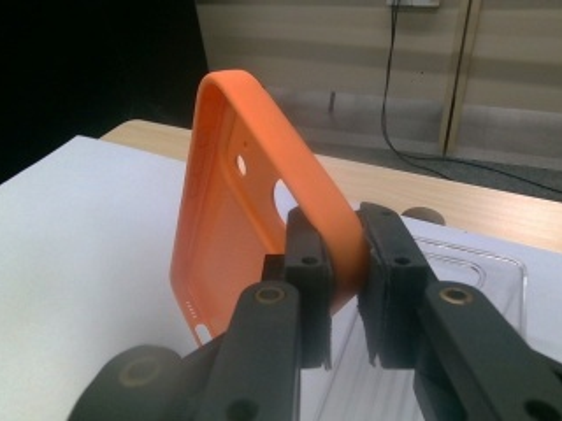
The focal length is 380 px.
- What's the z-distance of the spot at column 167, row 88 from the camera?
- 59.2in
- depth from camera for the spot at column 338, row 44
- 55.8in
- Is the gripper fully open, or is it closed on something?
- Closed on something
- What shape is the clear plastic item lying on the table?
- Rectangular with rounded corners
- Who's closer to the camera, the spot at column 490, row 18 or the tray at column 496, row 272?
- the tray at column 496, row 272
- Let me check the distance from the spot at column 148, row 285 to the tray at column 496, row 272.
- 12.1in
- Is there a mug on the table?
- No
